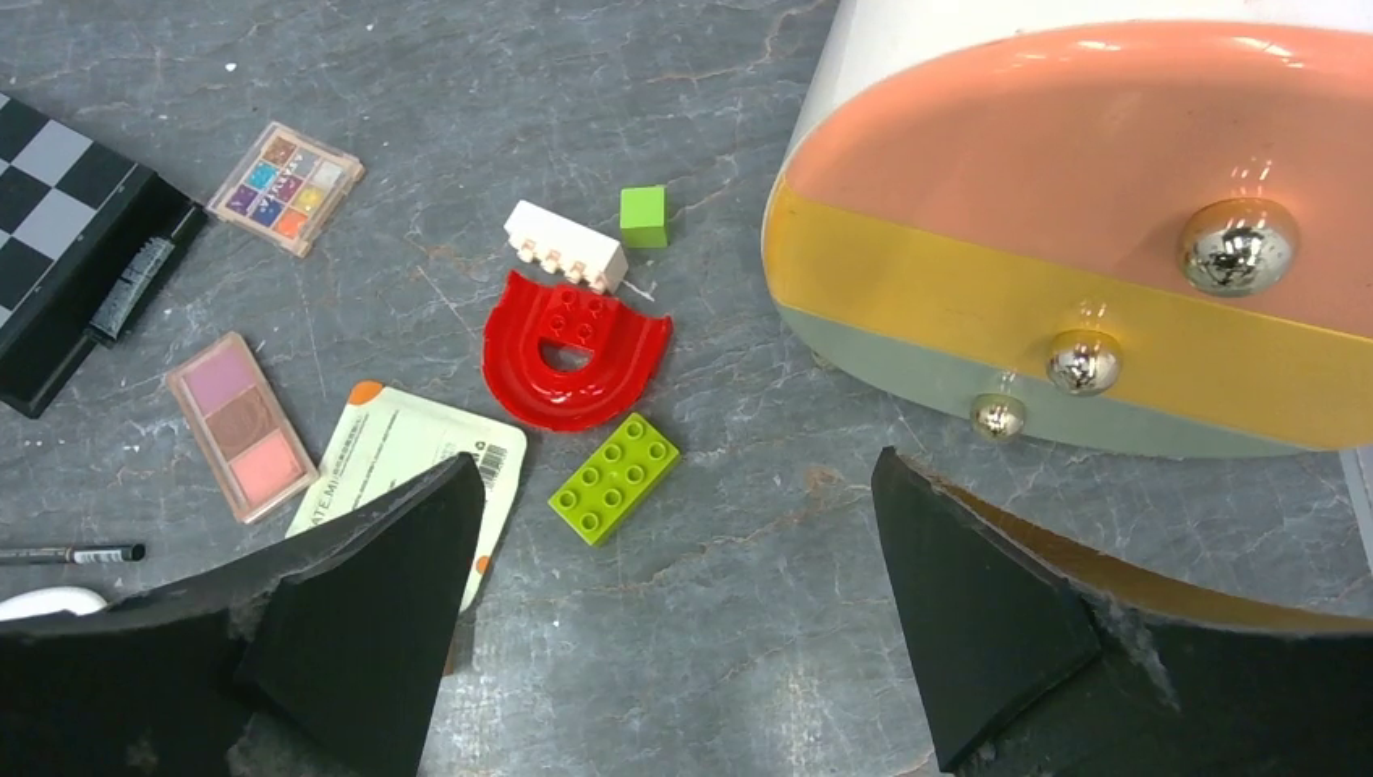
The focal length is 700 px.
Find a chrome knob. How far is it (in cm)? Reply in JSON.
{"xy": [1237, 251], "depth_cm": 15.7}
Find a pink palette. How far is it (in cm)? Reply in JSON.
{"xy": [245, 436], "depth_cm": 38.2}
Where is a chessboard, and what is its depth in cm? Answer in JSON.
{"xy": [88, 203], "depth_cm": 40.1}
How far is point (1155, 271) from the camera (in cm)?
18.8
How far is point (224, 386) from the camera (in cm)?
39.4
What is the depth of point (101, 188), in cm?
40.3
